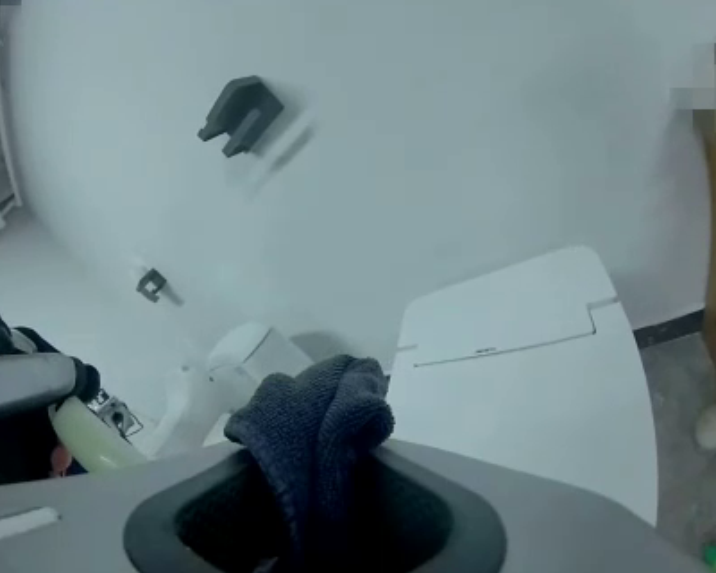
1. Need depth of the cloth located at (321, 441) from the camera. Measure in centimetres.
Roughly 8.1 cm.
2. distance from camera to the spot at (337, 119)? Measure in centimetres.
Roughly 52.1 cm.
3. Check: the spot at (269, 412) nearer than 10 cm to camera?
Yes.
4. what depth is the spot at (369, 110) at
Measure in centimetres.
Roughly 49.2 cm.
